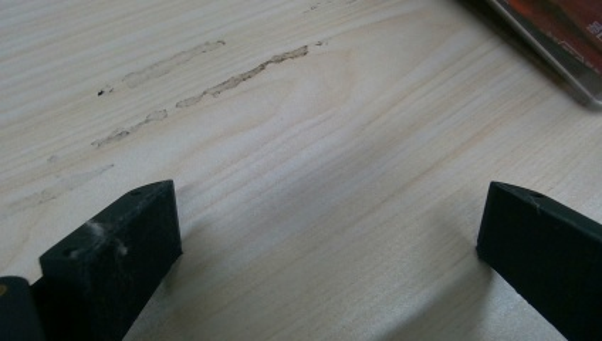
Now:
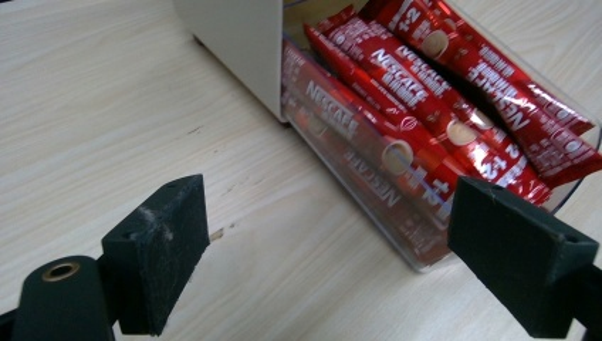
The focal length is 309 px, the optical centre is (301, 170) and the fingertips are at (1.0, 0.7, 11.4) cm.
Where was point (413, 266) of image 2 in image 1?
[590, 102]
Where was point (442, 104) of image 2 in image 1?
out of view
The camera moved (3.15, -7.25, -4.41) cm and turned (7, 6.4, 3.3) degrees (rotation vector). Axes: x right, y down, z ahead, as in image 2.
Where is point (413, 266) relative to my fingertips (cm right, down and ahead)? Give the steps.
Match in image 1: (590, 102)
Lens distortion: small
Corrected for the turn = (590, 102) rotated by (-7, -6.4, -3.3) degrees = (523, 131)
Disparity in y = 131 − 266 = -135 px
Pixels from centre = 131 − 170 = -39 px
Depth = (focal length × move down − pixels from centre × move ahead) ÷ disparity = (309 × (-7.25) − (-39) × (-4.41)) ÷ (-135) = (-2240.25 − 171.99) ÷ (-135) = -2412.24 ÷ (-135) = 17.9 cm
Right of the camera = (x − centre x) × depth ÷ focal length = (413 − 301) × 17.9 ÷ 309 = 6.5 cm
Down from the camera = (y − centre y) × depth ÷ focal length = (266 − 170) × 17.9 ÷ 309 = 5.6 cm
Offset = (right, down, depth) − fingertips = (6.5, 5.6, 17.9) − (1.0, 0.7, 11.4) = (5.5, 4.9, 6.5) cm
Between the fingers? no
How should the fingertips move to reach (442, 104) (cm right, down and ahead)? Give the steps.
Match in image 1: out of view, so can't triangulate
Estimated depth ≈ 16.2 cm
Right of the camera = (x − centre x) × depth ÷ focal length = (442 − 301) × 16.2 ÷ 309 = 7.4 cm
Down from the camera = (y − centre y) × depth ÷ focal length = (104 − 170) × 16.2 ÷ 309 = -3.5 cm
Offset = (right, down, depth) − fingertips = (7.4, -3.5, 16.2) − (1.0, 0.7, 11.4) = (6.4, -4.2, 4.8) cm
Between the fingers? no
